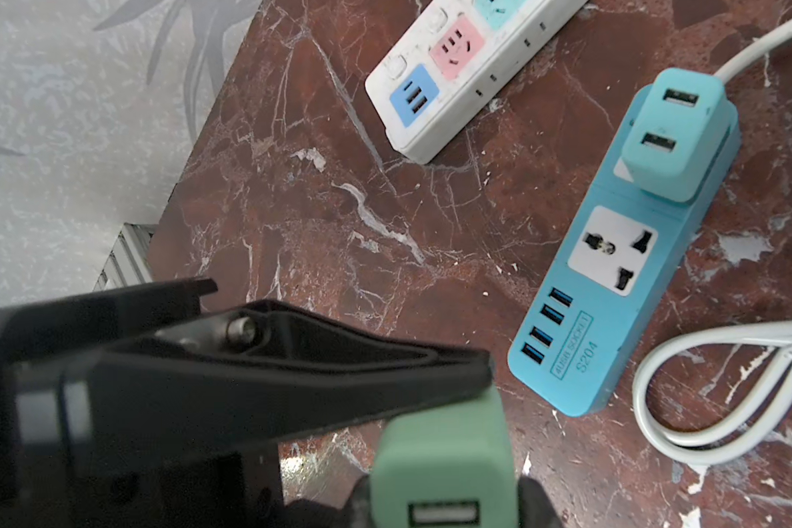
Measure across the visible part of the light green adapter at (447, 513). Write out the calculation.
True size ≈ 2.5 cm
Opposite edges: (372, 518), (518, 510)
Size in the image = sqrt((518 - 372)^2 + (518 - 510)^2) = 146 px
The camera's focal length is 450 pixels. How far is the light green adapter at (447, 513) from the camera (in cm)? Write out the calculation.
Distance from the camera = focal length * true size / size in the image = 450 * 2.5 / 146 = 7.7 cm
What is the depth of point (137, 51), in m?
0.552
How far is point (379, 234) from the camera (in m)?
0.358
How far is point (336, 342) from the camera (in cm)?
12.4
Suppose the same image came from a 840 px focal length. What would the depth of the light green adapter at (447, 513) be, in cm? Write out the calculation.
Distance from the camera = focal length * true size / size in the image = 840 * 2.5 / 146 = 14.4 cm
